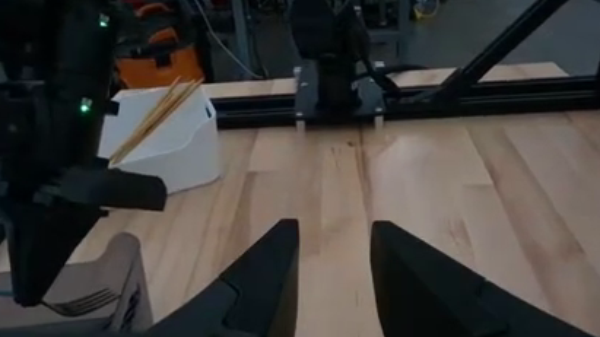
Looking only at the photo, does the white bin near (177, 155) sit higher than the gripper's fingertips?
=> yes
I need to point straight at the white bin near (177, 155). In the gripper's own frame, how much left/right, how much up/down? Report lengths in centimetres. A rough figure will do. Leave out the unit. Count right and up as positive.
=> [-15, -11]
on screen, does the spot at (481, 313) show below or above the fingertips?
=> below
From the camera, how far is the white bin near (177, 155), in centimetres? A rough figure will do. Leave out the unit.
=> 52
